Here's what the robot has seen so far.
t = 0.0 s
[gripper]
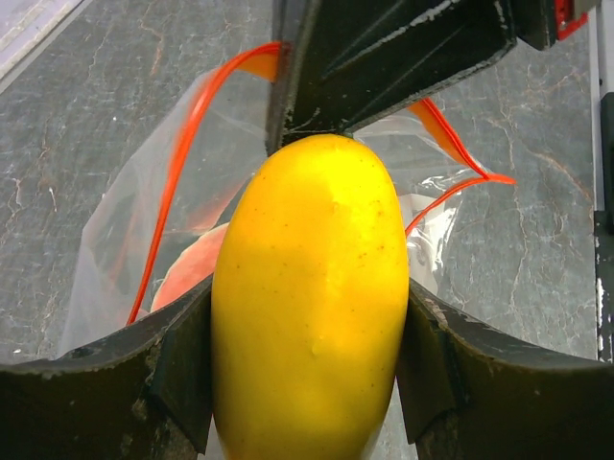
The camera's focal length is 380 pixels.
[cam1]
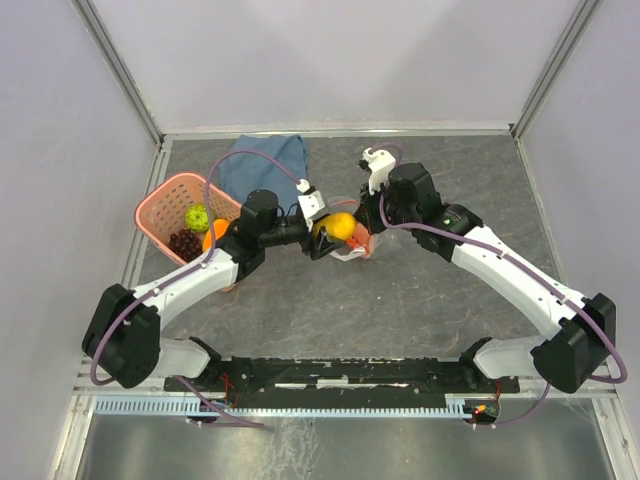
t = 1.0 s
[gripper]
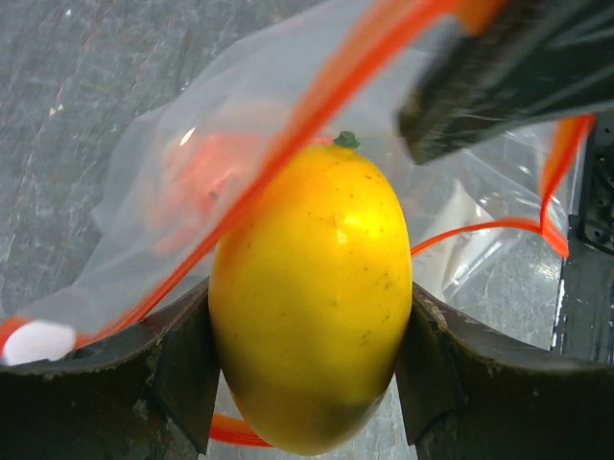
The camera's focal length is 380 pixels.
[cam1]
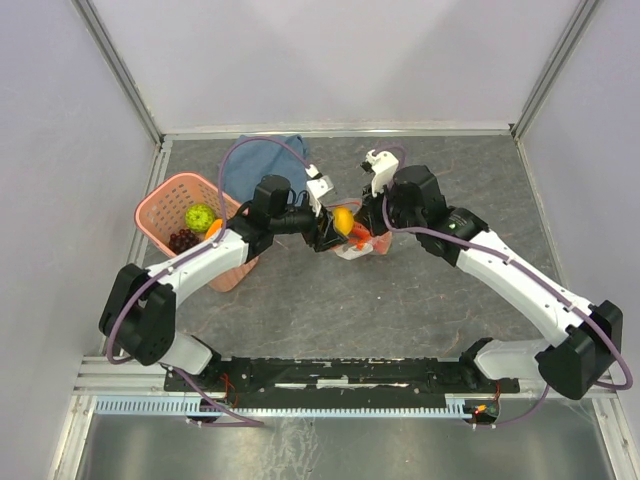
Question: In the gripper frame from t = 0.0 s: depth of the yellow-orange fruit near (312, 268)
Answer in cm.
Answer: Approximately 8.8 centimeters

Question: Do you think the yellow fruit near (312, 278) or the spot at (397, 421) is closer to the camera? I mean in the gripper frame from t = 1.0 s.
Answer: The yellow fruit near (312, 278)

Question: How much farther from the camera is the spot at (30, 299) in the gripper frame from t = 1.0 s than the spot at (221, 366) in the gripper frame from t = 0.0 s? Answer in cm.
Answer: 16.8 centimeters

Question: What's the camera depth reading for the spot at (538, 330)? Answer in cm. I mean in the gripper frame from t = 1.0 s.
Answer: Approximately 34.4 centimeters

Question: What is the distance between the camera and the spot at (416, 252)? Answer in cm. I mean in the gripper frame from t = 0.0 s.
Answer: Approximately 35.9 centimeters

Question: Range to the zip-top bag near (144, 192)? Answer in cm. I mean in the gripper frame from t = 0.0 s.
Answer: Approximately 39.4 centimeters

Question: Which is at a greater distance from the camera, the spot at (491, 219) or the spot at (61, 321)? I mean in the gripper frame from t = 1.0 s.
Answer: The spot at (491, 219)

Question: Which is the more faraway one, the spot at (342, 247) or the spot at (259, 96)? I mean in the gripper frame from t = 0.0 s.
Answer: The spot at (259, 96)

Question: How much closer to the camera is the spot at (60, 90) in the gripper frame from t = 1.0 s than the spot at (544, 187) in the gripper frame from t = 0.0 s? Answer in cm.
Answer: 6.8 centimeters

